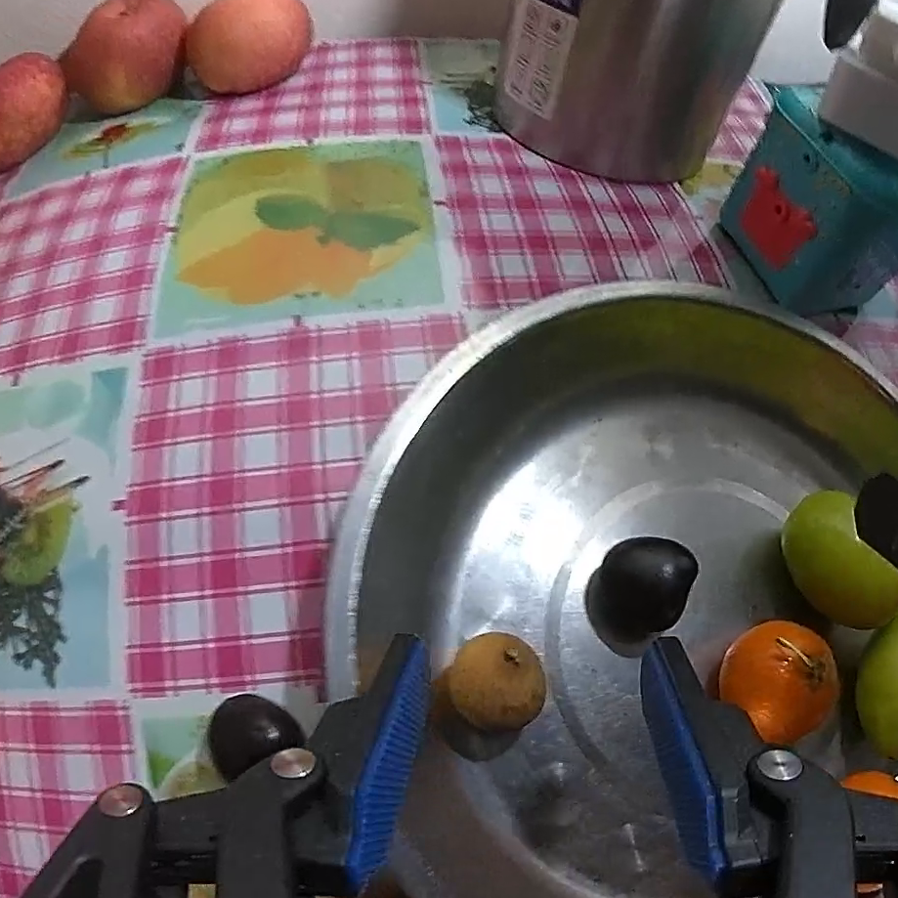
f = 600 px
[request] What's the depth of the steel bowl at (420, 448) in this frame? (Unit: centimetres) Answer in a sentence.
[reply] From the lens, the steel bowl at (420, 448) is about 15.9cm away.
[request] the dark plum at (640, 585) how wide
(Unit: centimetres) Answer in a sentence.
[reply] The width of the dark plum at (640, 585) is 2.8cm.
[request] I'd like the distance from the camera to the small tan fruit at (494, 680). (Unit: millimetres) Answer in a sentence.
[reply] The small tan fruit at (494, 680) appears at a camera distance of 146mm.
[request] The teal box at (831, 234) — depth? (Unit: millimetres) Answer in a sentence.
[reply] The teal box at (831, 234) appears at a camera distance of 206mm.
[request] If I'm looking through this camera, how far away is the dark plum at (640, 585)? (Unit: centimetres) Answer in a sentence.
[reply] The dark plum at (640, 585) sits 16.5cm from the camera.
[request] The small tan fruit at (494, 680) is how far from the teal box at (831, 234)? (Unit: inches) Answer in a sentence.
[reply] The real-world distance between the teal box at (831, 234) and the small tan fruit at (494, 680) is approximately 8.3in.
